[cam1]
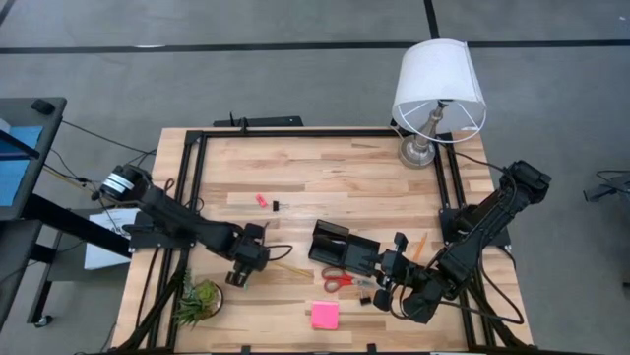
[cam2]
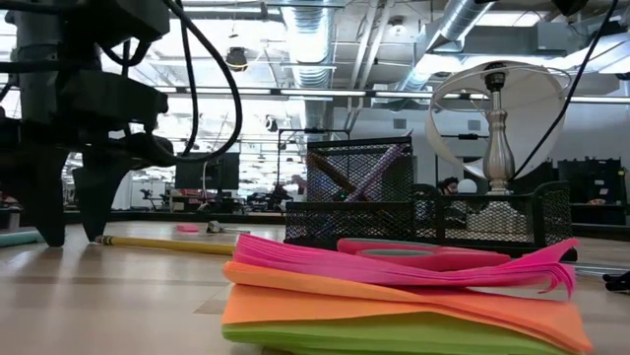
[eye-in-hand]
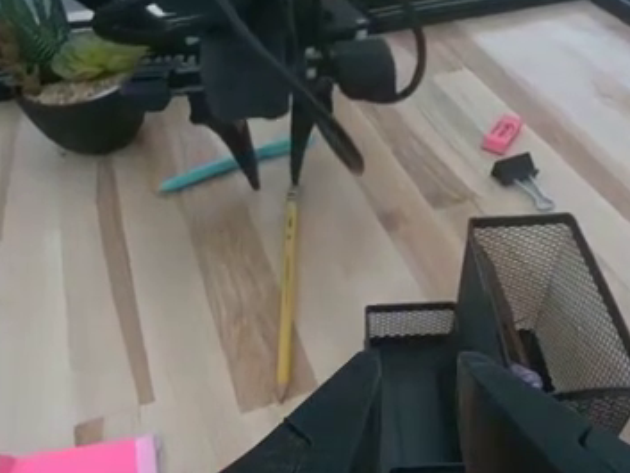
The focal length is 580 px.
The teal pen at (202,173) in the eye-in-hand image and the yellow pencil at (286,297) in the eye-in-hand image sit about 15 cm from each other.
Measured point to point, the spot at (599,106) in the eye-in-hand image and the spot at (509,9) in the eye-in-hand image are 21 cm apart.
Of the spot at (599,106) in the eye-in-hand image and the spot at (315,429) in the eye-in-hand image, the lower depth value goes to the spot at (315,429) in the eye-in-hand image.
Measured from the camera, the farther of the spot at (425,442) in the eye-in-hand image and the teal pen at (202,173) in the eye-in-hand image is the teal pen at (202,173) in the eye-in-hand image.
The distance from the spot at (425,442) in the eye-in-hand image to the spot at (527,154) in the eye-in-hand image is 26 cm.
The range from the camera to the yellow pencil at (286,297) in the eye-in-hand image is 38 cm.
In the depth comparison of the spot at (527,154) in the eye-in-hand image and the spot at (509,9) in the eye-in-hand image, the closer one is the spot at (527,154) in the eye-in-hand image.
